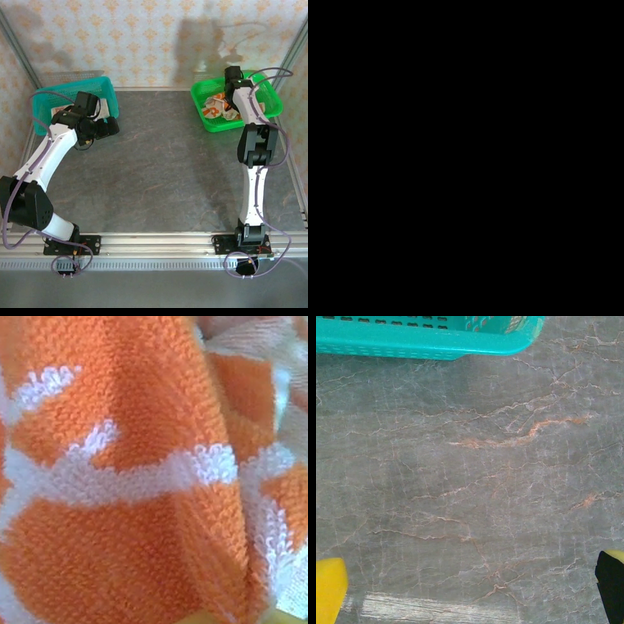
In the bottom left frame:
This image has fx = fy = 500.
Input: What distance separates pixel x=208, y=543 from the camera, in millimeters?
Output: 84 mm
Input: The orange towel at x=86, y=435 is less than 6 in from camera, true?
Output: yes
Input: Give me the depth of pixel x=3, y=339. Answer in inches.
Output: 4.5 in
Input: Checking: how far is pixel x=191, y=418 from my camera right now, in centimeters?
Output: 8.6 cm
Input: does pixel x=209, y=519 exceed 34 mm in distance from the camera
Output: yes
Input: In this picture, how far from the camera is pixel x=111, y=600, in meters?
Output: 0.099 m
